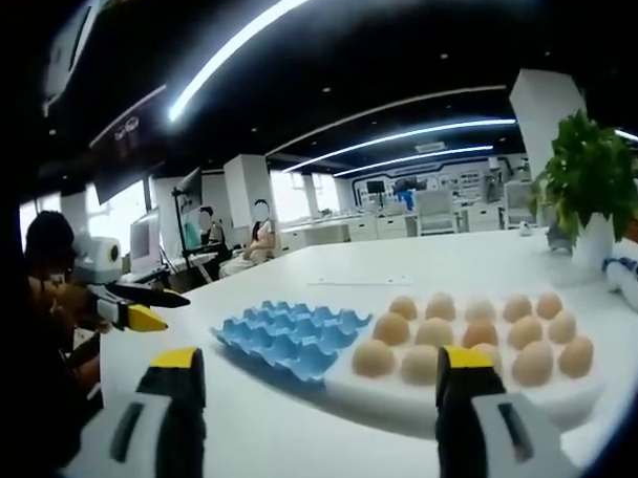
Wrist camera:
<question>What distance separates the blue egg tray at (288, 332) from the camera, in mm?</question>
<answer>272mm.</answer>
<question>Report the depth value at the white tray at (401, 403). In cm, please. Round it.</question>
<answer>13cm.</answer>
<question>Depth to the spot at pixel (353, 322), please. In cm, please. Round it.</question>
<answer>30cm.</answer>
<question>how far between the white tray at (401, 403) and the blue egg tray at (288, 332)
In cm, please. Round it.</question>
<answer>18cm.</answer>
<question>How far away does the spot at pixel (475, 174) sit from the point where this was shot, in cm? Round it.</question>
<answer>527cm.</answer>
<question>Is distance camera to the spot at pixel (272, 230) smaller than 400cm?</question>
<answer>Yes.</answer>
